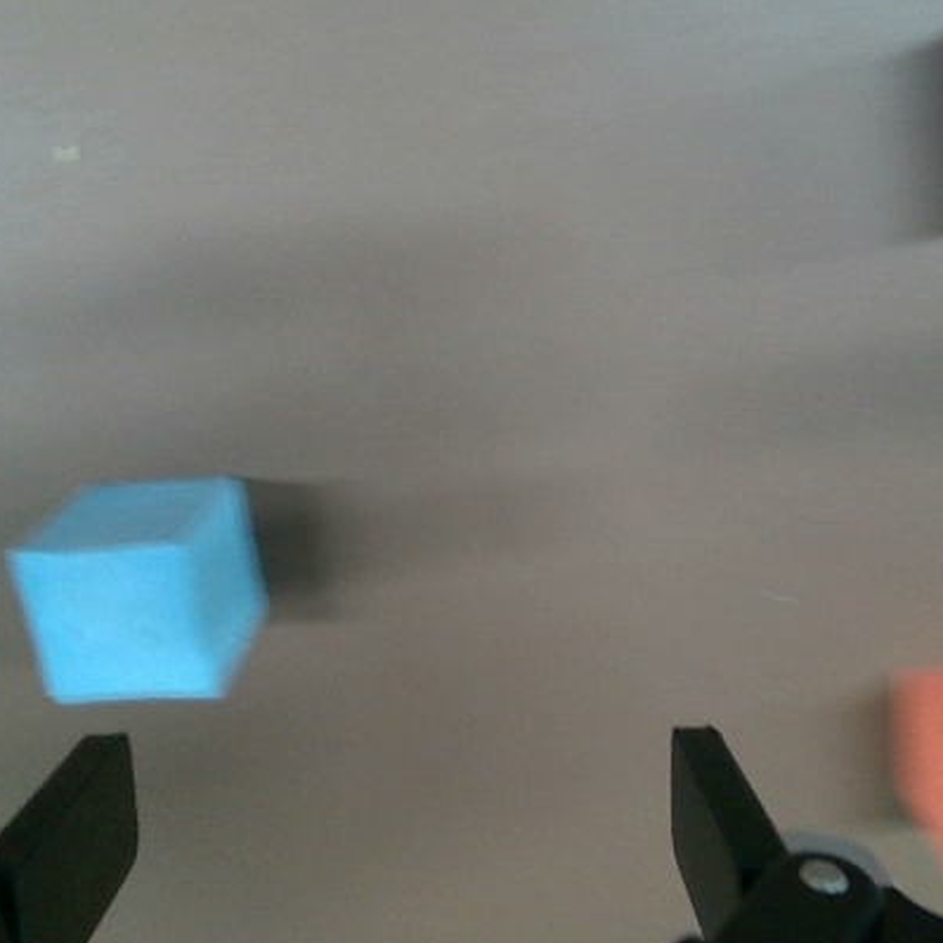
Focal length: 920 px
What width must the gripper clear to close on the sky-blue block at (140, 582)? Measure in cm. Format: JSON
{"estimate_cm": 8.8}
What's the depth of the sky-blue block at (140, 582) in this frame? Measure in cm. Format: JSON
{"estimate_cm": 30.2}
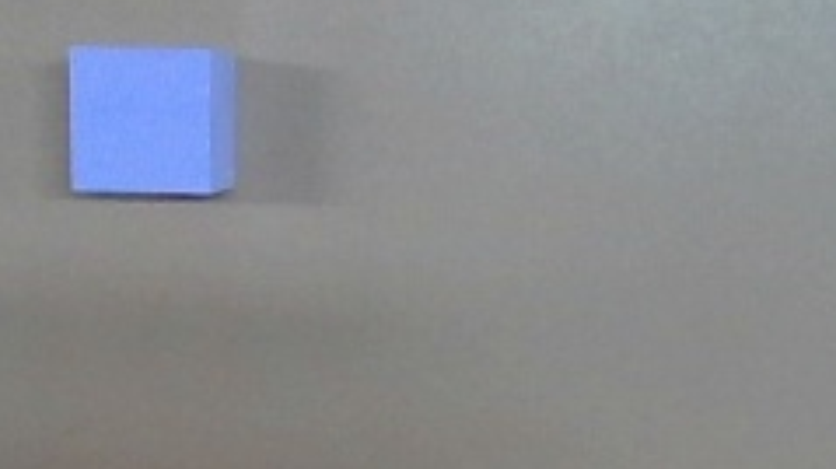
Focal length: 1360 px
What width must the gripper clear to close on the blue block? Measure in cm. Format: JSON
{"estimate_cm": 6.6}
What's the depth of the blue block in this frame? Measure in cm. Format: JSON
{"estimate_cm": 55.7}
